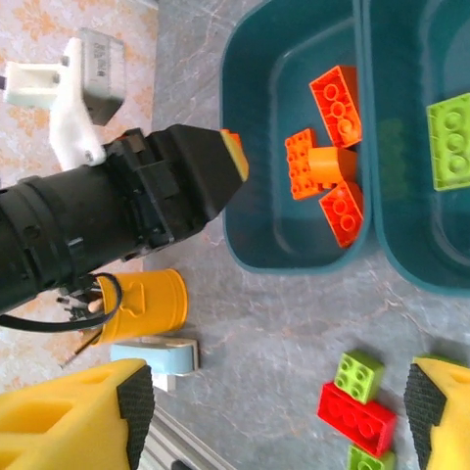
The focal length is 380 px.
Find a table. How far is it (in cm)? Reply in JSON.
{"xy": [254, 323], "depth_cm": 43.8}
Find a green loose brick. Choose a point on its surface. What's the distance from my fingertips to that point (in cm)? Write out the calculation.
Where the fingertips would meet: at (278, 375), depth ≈ 9.3 cm
Green loose brick: at (358, 377), depth ≈ 31.6 cm
Ahead = object depth - fingertip depth = 31.6 - 9.3 = 22.3 cm
Right of the fingertips ≈ 6.7 cm
Down from the fingertips ≈ 8.5 cm
Total distance = √(ahead² + right² + down²) = √(22.3² + 6.7² + 8.5²) = 24.8 cm
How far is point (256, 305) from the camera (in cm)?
43.6
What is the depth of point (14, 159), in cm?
54.2
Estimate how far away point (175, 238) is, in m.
0.199
